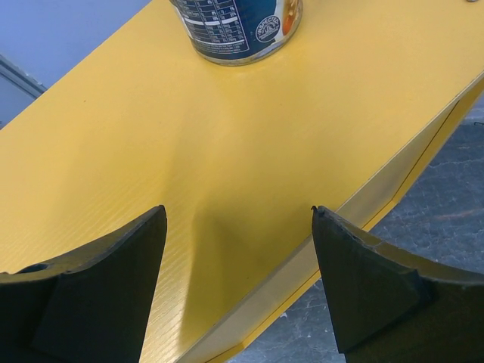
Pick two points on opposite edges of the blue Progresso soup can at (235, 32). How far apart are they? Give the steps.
Real size ~ 6.9 cm
Endpoints: (187, 32), (293, 32)
Size in the image = 293 - 187 = 106 px
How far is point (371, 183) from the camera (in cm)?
16.9
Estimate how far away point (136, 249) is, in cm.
10.7
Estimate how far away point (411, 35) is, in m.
0.176
